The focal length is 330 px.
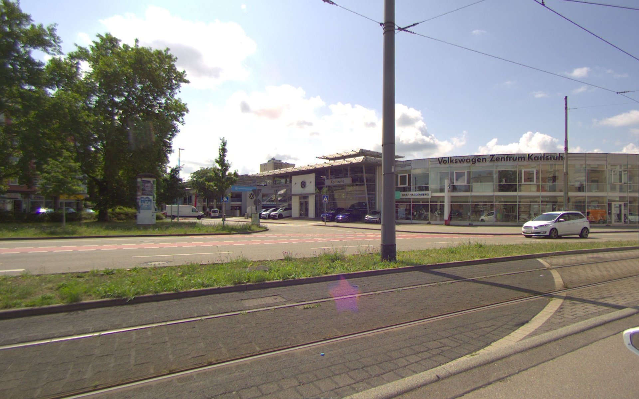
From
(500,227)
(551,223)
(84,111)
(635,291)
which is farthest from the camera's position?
(84,111)

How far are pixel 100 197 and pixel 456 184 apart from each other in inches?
1546

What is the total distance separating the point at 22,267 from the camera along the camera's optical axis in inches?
312

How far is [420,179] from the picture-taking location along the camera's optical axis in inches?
1692

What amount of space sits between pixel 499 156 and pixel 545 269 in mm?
30422

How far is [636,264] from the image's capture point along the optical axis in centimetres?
856

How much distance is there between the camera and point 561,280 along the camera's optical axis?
664cm

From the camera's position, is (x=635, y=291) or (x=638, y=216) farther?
(x=638, y=216)

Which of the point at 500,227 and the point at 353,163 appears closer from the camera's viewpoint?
the point at 500,227

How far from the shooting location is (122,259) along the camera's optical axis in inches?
361

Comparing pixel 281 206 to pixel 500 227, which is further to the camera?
pixel 281 206

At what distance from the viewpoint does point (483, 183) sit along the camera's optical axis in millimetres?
35177

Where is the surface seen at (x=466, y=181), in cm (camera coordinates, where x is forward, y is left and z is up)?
(3561, -1573, 219)

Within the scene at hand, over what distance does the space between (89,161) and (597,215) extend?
5057 cm

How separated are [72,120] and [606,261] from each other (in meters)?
40.1

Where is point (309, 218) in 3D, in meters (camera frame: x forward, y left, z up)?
(42.98, 1.66, -2.11)

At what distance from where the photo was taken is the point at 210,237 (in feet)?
55.1

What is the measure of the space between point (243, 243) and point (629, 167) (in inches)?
1665

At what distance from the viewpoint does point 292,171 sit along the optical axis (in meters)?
52.4

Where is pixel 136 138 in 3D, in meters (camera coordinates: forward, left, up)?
(31.50, 17.86, 5.89)

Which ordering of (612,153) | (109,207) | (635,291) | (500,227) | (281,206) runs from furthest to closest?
1. (281,206)
2. (109,207)
3. (612,153)
4. (500,227)
5. (635,291)

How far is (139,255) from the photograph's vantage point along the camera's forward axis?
999 centimetres

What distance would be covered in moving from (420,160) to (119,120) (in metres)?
31.7
